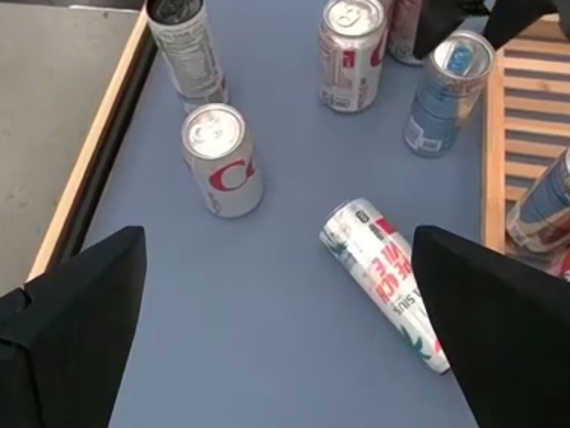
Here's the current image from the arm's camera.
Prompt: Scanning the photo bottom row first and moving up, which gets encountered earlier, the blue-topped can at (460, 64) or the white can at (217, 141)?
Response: the white can

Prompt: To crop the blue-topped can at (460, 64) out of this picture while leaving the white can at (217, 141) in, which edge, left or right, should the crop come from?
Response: right

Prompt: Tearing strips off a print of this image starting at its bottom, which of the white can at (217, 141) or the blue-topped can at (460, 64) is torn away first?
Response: the white can

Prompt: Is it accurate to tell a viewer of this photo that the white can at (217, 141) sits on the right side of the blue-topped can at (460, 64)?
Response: no

